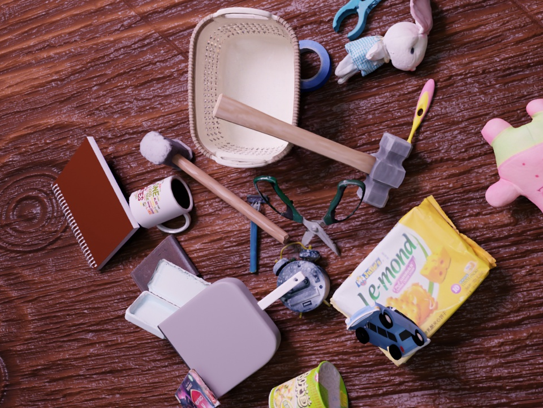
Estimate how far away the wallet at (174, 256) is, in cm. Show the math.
Opposite edges: (138, 287), (186, 254)
True size ≈ 11.3 cm
Size in pixels = √((186 − 138)² + (287 − 254)²) = 58 px
Focal length ≈ 520 px
Depth = focal length × true size ÷ size in pixels = 520 × 11.3 ÷ 58 = 101.3 cm
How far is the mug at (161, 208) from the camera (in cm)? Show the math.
Opposite edges: (128, 204), (193, 204)
True size ≈ 12.3 cm
Size in pixels = 193 − 128 = 65 px
Depth = focal length × true size ÷ size in pixels = 520 × 12.3 ÷ 65 = 98.4 cm
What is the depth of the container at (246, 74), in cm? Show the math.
Opposite edges: (243, 7), (244, 168)
True size ≈ 27.4 cm
Size in pixels = √((244 − 243)² + (168 − 7)²) = 161 px
Depth = focal length × true size ÷ size in pixels = 520 × 27.4 ÷ 161 = 88.5 cm
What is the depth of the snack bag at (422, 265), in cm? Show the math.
Opposite edges: (446, 215), (347, 321)
True size ≈ 23.6 cm
Size in pixels = √((446 − 347)² + (321 − 215)²) = 145 px
Depth = focal length × true size ÷ size in pixels = 520 × 23.6 ÷ 145 = 84.6 cm
